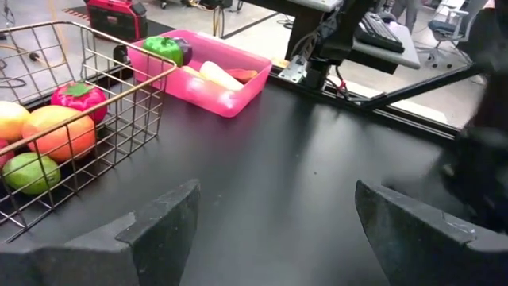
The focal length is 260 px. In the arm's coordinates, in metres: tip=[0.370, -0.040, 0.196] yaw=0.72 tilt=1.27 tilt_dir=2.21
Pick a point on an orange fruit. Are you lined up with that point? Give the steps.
Orange fruit: pixel (14, 114)
Spot straight below the gripper: below the picture
Gap right in the picture ≈ -0.281 m
Gap up in the picture ≈ 0.195 m
Picture right, in the arm's axes = (cos(yaw), sin(yaw)) = (cos(0.72), sin(0.72)) = (0.752, 0.659)
Picture up, in the arm's axes = (-sin(yaw), cos(yaw)) = (-0.659, 0.752)
Move = gap right × picture right + gap up × picture up = -0.281 × (0.752, 0.659) + 0.195 × (-0.659, 0.752) = (-0.340, -0.039) m
Goal = tip + move = (0.370, -0.040) + (-0.340, -0.039) = (0.030, -0.079) m
Distance to move = √((-0.340)² + (-0.039)²) = 0.342 m
Lined up (within 0.02 m)? 0.342 ≥ 0.02, so no
